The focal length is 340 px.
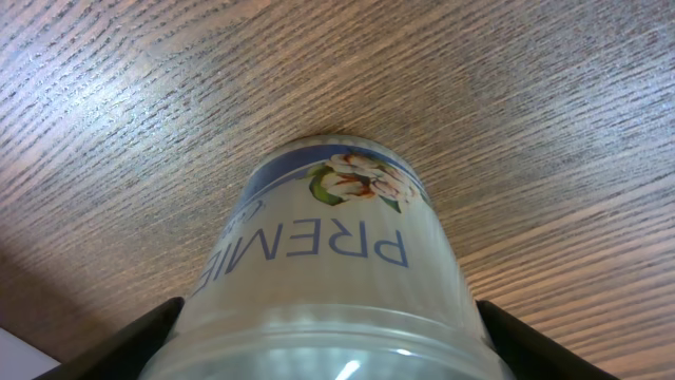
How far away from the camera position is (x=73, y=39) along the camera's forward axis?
0.107 m

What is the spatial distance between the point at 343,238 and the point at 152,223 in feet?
0.348

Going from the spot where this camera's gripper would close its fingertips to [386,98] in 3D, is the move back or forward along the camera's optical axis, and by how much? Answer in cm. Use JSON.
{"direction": "forward", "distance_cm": 1.8}

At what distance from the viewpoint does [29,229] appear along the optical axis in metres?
0.148

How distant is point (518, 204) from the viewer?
0.131m

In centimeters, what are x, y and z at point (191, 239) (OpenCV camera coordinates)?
(-6.2, 2.2, 14.7)

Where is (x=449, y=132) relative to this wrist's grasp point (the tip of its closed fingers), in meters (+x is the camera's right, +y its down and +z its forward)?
(0.040, -0.054, 0.023)

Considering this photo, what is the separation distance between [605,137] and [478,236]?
56 mm

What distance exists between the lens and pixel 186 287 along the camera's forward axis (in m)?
0.163

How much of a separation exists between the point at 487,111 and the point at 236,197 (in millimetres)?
97

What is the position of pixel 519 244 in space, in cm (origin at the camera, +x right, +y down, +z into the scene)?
(7.7, 2.3, 14.1)

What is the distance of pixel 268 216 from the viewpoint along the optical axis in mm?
83

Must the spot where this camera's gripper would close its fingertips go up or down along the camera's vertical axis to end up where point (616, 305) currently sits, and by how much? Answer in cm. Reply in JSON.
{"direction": "down", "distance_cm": 1.9}

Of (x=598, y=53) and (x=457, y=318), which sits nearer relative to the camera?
(x=457, y=318)

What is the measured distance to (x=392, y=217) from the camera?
0.082 m

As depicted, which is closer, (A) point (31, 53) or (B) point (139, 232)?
(A) point (31, 53)

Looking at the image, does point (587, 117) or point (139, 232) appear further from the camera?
point (139, 232)

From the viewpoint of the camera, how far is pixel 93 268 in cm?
15.9

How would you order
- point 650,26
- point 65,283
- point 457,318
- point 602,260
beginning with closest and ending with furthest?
point 457,318
point 650,26
point 602,260
point 65,283

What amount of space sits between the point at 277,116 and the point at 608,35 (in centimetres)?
10.4

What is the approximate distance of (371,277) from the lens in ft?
0.214

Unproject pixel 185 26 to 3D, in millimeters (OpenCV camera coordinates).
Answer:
(-46, -50, 104)

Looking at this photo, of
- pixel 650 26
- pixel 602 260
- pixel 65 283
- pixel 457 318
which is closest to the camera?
pixel 457 318

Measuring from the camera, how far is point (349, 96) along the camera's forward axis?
0.370 ft

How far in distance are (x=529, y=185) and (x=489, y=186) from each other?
1.5 centimetres

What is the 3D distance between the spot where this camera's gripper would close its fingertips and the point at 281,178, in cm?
4.1

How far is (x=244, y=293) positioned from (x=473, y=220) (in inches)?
4.01
